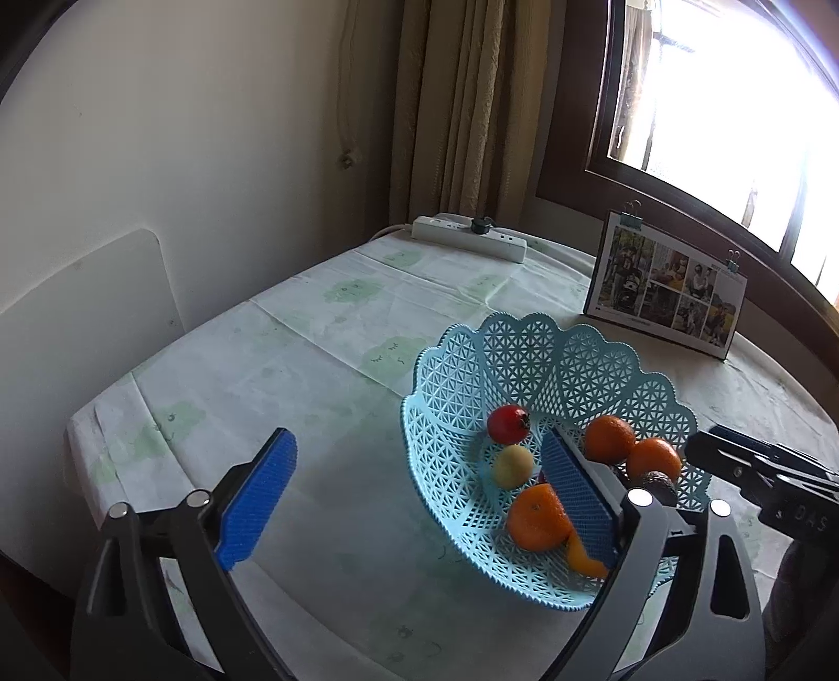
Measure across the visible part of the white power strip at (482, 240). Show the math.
Real size ≈ 18.6 cm
Endpoints: (412, 224), (526, 251)
Apparent size = sqrt((526 - 412)^2 + (251 - 224)^2) = 117 px
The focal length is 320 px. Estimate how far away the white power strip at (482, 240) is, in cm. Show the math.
Depth = focal length * real size / apparent size = 320 * 18.6 / 117 = 50.9 cm
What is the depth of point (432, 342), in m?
0.29
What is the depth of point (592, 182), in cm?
67.0
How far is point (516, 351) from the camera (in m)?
0.25
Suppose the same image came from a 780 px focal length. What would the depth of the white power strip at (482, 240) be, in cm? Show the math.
Depth = focal length * real size / apparent size = 780 * 18.6 / 117 = 124.0 cm
